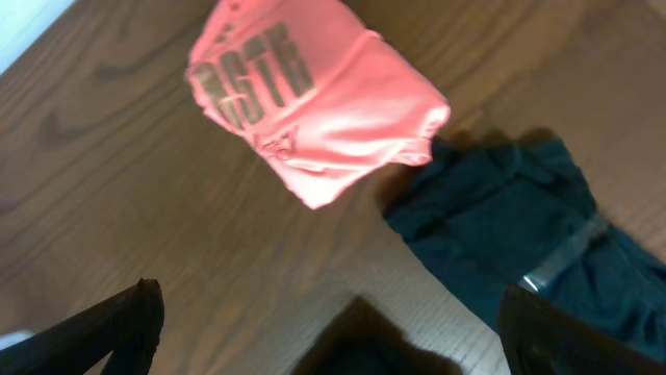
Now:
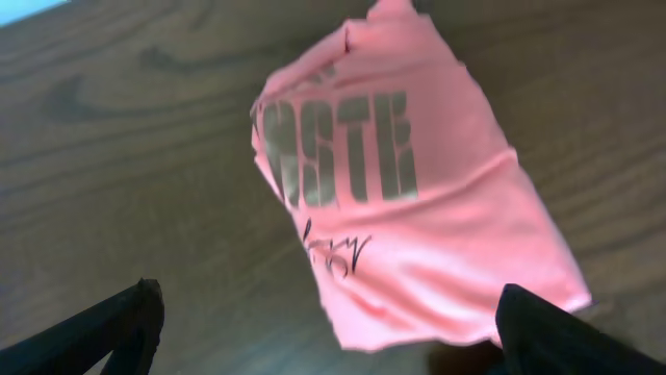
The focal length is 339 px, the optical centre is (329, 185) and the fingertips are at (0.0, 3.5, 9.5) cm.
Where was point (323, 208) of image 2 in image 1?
[260, 122]
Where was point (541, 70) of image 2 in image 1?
out of view
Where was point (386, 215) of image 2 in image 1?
[301, 108]
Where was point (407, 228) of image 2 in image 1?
[317, 111]
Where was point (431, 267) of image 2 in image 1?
[340, 128]
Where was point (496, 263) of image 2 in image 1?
[378, 107]
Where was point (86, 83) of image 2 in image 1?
[61, 114]
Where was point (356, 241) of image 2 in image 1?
[288, 133]
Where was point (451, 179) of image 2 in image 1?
[334, 67]
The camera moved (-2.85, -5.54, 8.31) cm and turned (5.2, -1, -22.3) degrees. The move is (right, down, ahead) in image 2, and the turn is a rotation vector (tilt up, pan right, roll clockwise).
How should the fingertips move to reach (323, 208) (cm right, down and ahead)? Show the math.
In image 1: (260, 122)
Lens distortion: small
Corrected for the turn = (260, 122) rotated by (-5.2, 1, 22.3) degrees = (290, 133)
Disparity in y = 133 - 208 = -75 px
Pixels from centre = 133 - 185 = -52 px
Depth = (focal length * move down - pixels from centre * move ahead) / disparity = (339 * (-5.54) - (-52) * 8.31) / (-75) = (-1878.06 - (-432.12)) / (-75) = -1445.94 / (-75) = 19.3 cm
Right of the camera = (x - centre x) * depth / focal length = (323 - 329) * 19.3 / 339 = -0.3 cm
Down from the camera = (y - centre y) * depth / focal length = (208 - 185) * 19.3 / 339 = 1.3 cm
Offset = (right, down, depth) - fingertips = (-0.3, 1.3, 19.3) - (0.0, 3.5, 9.5) = (-0.3, -2.2, 9.8) cm
Between the fingers? no
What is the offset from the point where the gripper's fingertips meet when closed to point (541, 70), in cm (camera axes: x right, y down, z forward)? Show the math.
In image 1: out of view, so can't triangulate
Depth ≈ 22.8 cm
Right of the camera ≈ 14.4 cm
Down from the camera ≈ -7.9 cm
Offset = (right, down, depth) - fingertips = (14.4, -7.9, 22.8) - (0.0, 3.5, 9.5) = (14.4, -11.4, 13.3) cm
Between the fingers? no
